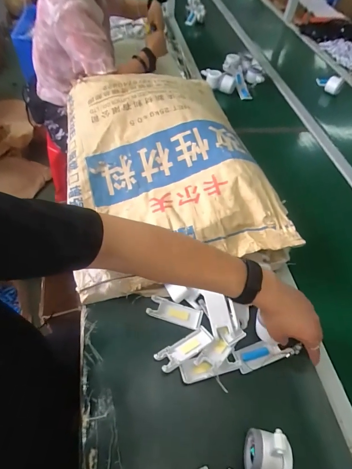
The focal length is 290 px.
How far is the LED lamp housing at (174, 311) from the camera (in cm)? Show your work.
Edges: (147, 308), (200, 326)
Actual size ≈ 10.8 cm
Size in the image = √((200 - 147)² + (326 - 308)²) = 56 px
Distance from the camera = focal length · actual size / size in the image = 290 · 10.8 / 56 = 55.9 cm
